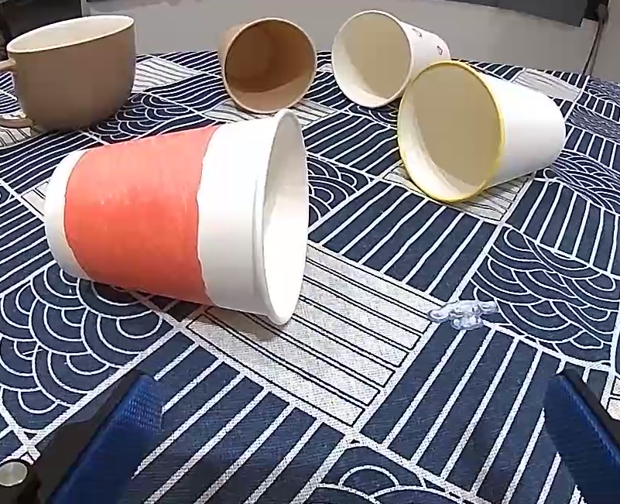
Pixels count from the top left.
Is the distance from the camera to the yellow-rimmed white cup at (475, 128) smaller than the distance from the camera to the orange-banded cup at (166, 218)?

No.

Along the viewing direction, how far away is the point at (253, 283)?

14.3 cm.

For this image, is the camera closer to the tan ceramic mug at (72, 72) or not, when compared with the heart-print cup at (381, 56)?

Yes.

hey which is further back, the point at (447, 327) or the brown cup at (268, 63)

The brown cup at (268, 63).

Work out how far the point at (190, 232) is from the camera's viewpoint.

14.1 cm.

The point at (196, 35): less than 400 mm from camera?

No.

